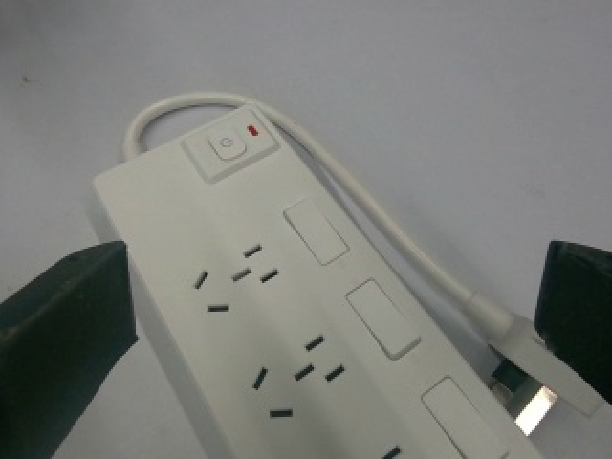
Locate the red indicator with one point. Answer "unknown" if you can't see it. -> (249, 129)
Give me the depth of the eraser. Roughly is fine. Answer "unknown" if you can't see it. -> unknown
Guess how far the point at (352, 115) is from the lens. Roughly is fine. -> Approximately 231mm
